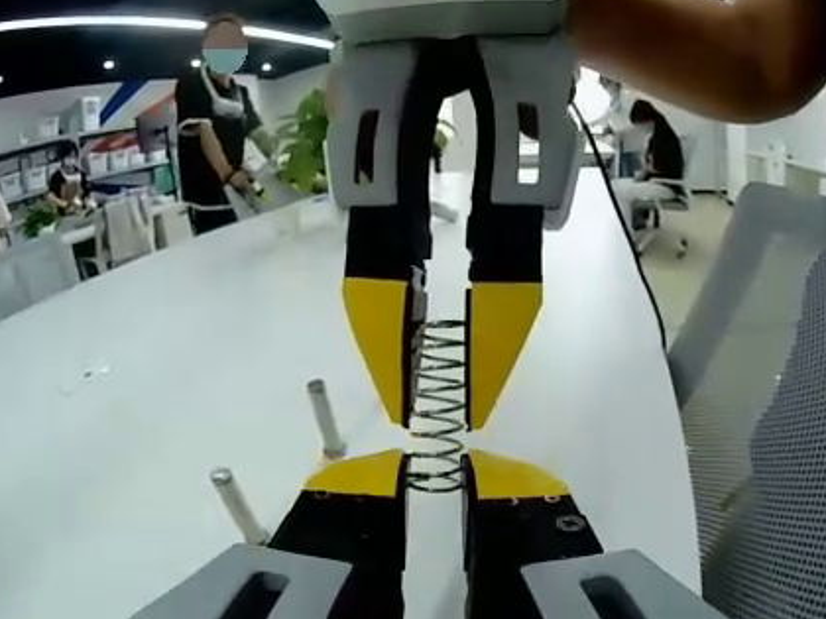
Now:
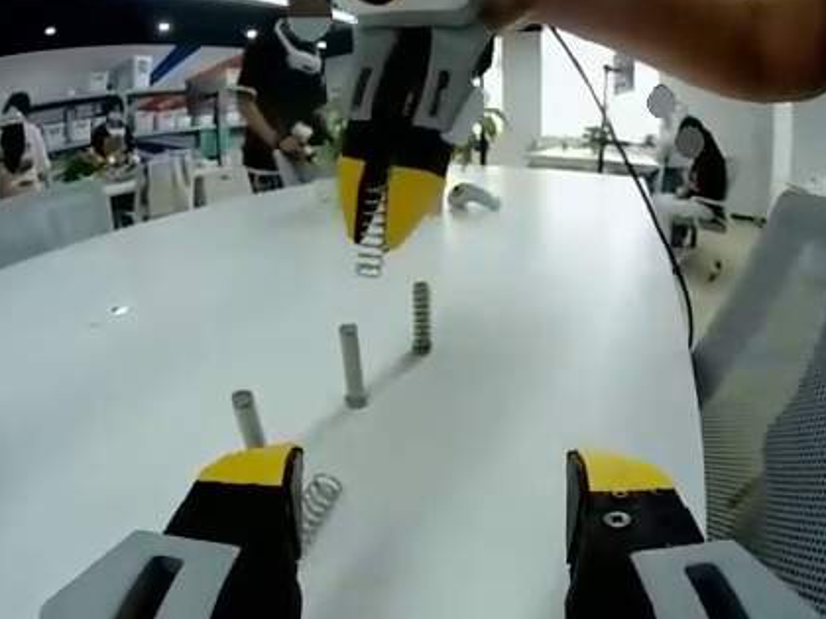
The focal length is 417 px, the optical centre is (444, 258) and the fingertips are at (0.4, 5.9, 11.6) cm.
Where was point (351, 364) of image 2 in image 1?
[323, 419]
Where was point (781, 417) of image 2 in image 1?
[764, 419]
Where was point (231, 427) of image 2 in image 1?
[217, 501]
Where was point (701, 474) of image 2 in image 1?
[688, 480]
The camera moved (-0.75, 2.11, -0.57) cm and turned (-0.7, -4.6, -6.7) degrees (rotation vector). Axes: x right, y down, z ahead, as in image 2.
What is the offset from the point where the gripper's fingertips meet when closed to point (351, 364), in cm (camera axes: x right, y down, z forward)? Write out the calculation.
Same point in image 1: (323, 419)
Lens distortion: too large to triangulate
Depth ≈ 25.4 cm
Right of the camera ≈ -5.9 cm
Down from the camera ≈ 6.8 cm
From the fingertips = (right, down, depth) - fingertips = (-5.9, 6.8, 25.4) - (0.4, 5.9, 11.6) = (-6.3, 0.9, 13.8) cm
Between the fingers? no
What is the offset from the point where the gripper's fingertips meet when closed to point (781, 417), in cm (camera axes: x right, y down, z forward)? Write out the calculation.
Same point in image 1: (764, 419)
Lens distortion: too large to triangulate
Depth ≈ 18.3 cm
Right of the camera ≈ 21.2 cm
Down from the camera ≈ 10.0 cm
From the fingertips = (right, down, depth) - fingertips = (21.2, 10.0, 18.3) - (0.4, 5.9, 11.6) = (20.8, 4.1, 6.7) cm
Between the fingers? no
